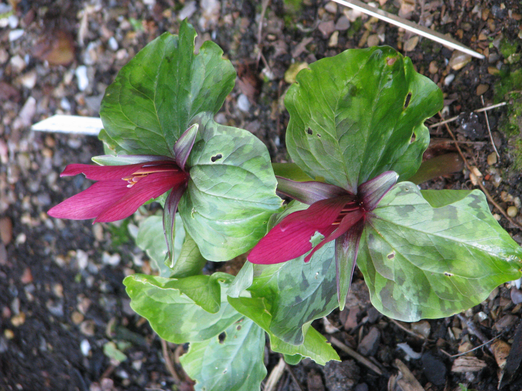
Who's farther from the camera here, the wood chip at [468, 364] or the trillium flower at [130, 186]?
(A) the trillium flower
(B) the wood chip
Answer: B
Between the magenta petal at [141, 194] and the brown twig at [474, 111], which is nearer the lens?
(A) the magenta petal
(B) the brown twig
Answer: A
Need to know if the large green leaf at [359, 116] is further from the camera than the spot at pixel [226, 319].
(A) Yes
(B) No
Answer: B
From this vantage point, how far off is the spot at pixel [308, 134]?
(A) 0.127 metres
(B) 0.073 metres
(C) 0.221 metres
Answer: C
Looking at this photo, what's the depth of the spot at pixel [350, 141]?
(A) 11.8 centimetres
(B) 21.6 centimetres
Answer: B
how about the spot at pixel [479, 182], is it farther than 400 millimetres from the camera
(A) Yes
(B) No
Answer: B
